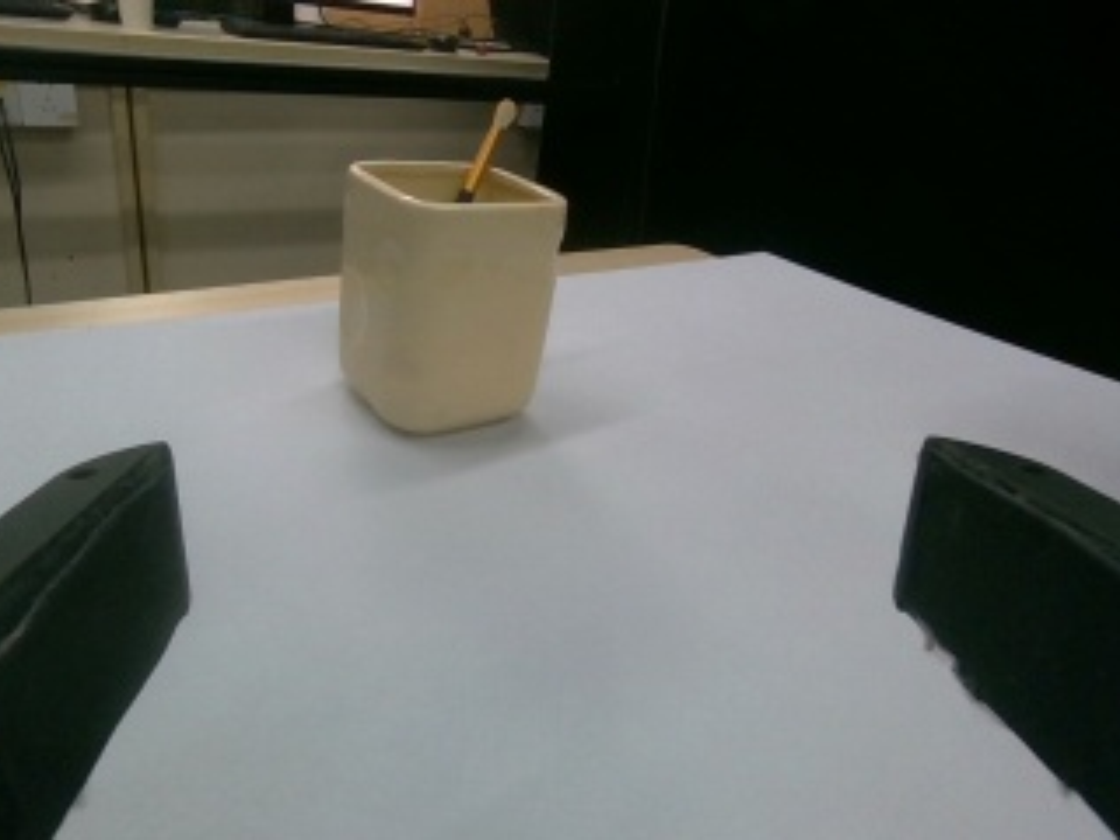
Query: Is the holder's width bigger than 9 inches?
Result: No
